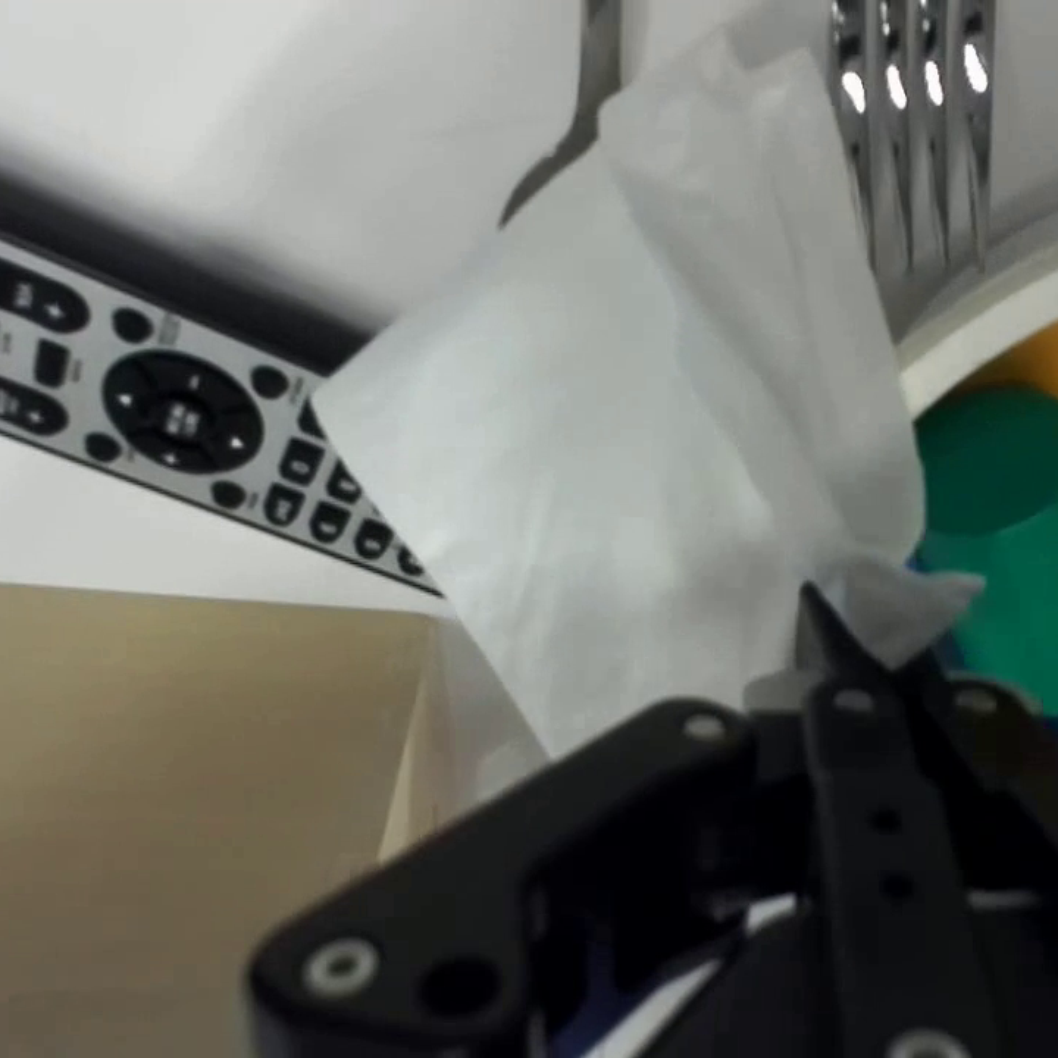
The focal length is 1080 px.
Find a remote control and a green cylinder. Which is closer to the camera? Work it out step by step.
Remote control: pixel (50, 338), depth ≈ 19.1 cm
Green cylinder: pixel (1026, 544), depth ≈ 16.7 cm
Depths: 16.7 < 19.1
Answer: green cylinder
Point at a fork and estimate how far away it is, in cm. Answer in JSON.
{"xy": [917, 132], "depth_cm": 18.0}
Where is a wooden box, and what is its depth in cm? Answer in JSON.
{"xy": [72, 823], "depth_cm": 22.7}
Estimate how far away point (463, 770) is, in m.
0.322
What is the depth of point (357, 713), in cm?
25.4
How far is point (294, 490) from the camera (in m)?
0.215
